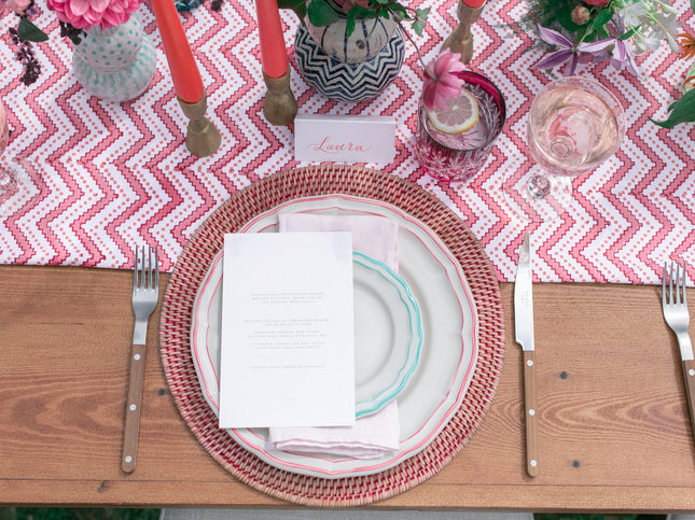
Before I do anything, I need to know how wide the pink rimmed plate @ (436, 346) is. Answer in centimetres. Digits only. 27.9
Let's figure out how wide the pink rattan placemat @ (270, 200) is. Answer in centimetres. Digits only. 33.8
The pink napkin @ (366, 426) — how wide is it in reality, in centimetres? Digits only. 12.1
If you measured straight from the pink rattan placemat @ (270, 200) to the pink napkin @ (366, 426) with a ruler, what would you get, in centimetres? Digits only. 25.0
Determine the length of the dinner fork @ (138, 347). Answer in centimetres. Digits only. 22.7
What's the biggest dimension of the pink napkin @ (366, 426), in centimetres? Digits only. 22.7
